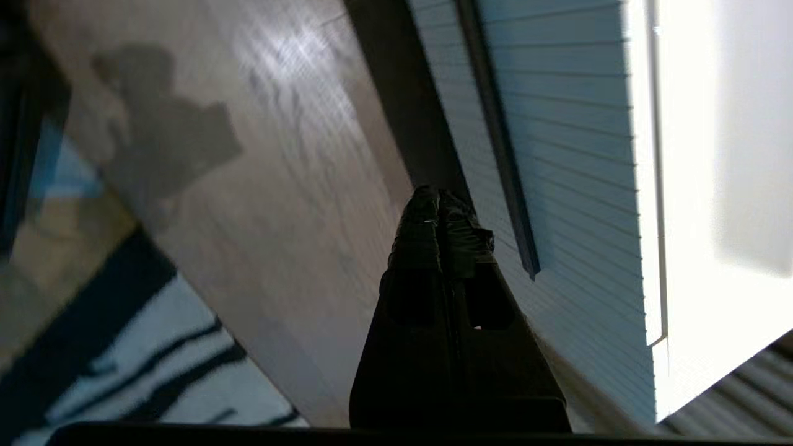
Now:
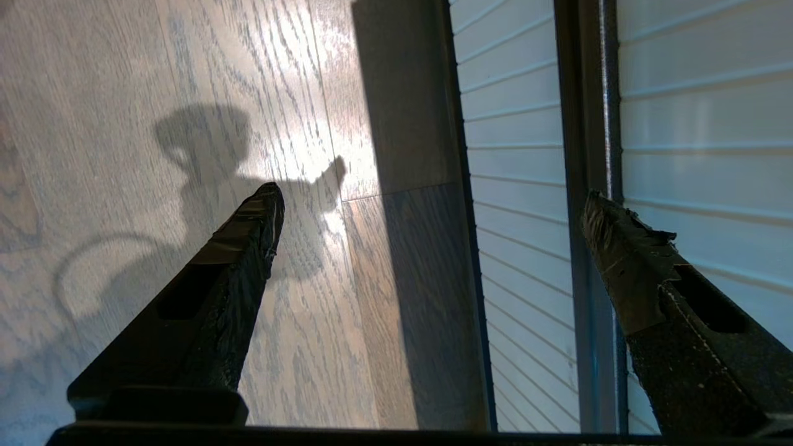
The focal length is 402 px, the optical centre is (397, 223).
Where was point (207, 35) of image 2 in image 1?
out of view
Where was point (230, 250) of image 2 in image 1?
on the gripper
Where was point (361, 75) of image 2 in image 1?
out of view
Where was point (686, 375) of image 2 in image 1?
on the gripper
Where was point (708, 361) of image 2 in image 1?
on the gripper
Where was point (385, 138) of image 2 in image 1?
out of view
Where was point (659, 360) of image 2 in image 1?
on the gripper
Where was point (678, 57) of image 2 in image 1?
out of view
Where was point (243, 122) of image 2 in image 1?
out of view
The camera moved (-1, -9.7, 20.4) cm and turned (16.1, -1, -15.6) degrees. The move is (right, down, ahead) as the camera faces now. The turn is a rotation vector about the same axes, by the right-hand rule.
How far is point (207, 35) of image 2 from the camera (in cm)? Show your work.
Match in image 1: out of view, so can't triangulate
Estimated depth: about 36.1 cm
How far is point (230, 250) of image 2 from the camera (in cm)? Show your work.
Match in image 1: it moves with the camera, so can't triangulate
Estimated depth: about 9.4 cm
